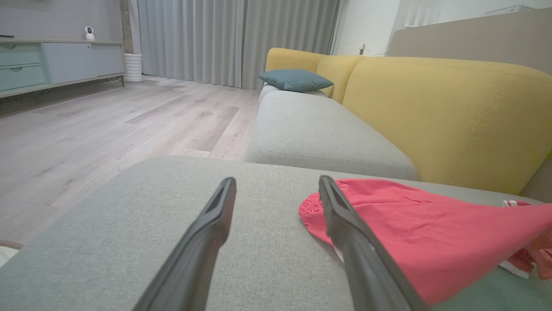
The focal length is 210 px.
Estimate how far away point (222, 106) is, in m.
2.29
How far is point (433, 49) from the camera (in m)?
1.16
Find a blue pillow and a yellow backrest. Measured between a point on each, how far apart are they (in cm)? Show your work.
Blue pillow: pixel (295, 80), depth ≈ 163.6 cm
Yellow backrest: pixel (431, 108), depth ≈ 70.5 cm
Offset in the image plane ≈ 60.2 cm
Depth offset = 163.6 - 70.5 = 93.1 cm
Total distance = √(offset in the image plane² + depth offset²) = √(60.2² + 93.1²) = 110.9 cm
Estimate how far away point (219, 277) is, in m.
0.22
